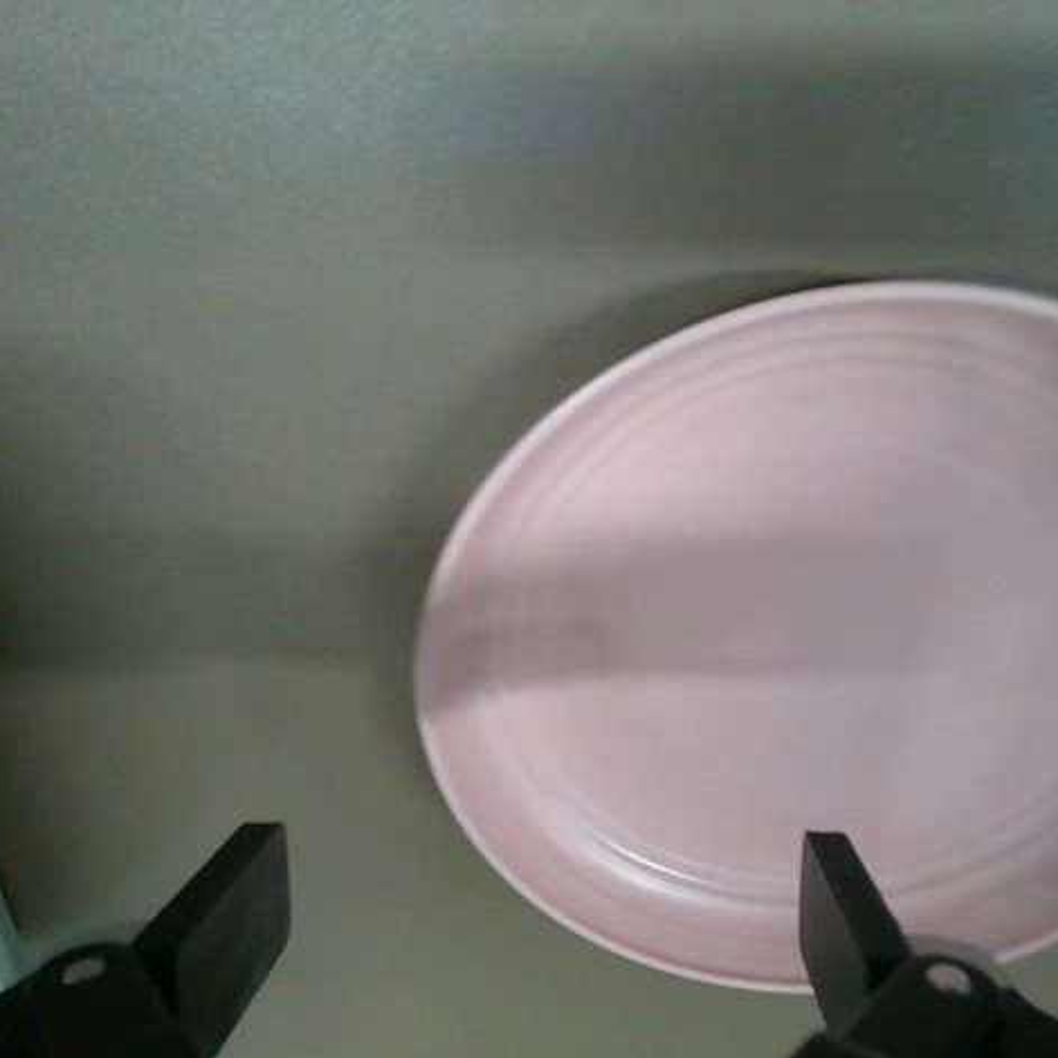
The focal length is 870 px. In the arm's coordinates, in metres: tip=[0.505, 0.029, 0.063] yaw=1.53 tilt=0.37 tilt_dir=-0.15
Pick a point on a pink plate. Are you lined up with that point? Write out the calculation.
Pink plate: pixel (863, 632)
Where the gripper would land: (569, 676)
Offset right in the picture ≈ 0.075 m
Offset up in the picture ≈ 0.013 m
Picture right, in the arm's axes = (cos(yaw), sin(yaw)) = (cos(1.53), sin(1.53)) = (0.041, 0.999)
Picture up, in the arm's axes = (-sin(yaw), cos(yaw)) = (-0.999, 0.041)
Move = offset right × picture right + offset up × picture up = 0.075 × (0.041, 0.999) + 0.013 × (-0.999, 0.041) = (-0.010, 0.075) m
Target = tip + move = (0.505, 0.029) + (-0.010, 0.075) = (0.495, 0.104) m
Length of the move = √((-0.010)² + 0.075²) = 0.076 m
Lined up (within 0.02 m)? 0.076 ≥ 0.02, so no
